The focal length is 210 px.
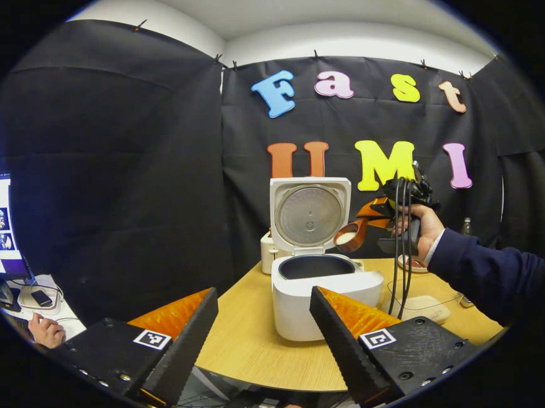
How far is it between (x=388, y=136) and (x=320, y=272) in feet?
2.863

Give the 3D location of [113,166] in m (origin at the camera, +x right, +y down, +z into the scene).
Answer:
(-0.599, -0.162, 0.565)

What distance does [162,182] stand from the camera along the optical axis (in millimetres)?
754

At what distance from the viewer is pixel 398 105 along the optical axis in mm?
828

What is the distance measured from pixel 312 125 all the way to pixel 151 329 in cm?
108.9

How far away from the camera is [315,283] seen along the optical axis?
32.0 cm

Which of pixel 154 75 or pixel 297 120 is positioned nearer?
pixel 154 75

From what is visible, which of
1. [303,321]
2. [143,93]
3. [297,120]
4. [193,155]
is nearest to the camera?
[303,321]

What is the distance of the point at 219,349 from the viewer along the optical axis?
0.312 metres

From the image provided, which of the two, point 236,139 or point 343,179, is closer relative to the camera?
point 343,179

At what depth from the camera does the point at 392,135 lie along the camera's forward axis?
0.874 meters

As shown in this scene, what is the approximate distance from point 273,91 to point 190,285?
4.141 ft

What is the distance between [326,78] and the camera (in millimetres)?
912

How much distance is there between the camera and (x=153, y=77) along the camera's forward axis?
2.007ft

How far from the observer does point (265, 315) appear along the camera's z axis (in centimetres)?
46.3

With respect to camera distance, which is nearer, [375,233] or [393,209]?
[393,209]

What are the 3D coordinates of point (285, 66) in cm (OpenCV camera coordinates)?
(7.8, -96.1, 95.1)

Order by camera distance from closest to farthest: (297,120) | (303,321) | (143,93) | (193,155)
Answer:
(303,321)
(143,93)
(193,155)
(297,120)

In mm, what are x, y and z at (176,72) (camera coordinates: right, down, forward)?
(-482, -754, 712)

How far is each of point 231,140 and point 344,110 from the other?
651 mm

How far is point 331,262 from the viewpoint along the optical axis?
0.519 meters

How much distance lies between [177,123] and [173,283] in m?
0.842

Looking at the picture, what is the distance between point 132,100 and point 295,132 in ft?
2.688
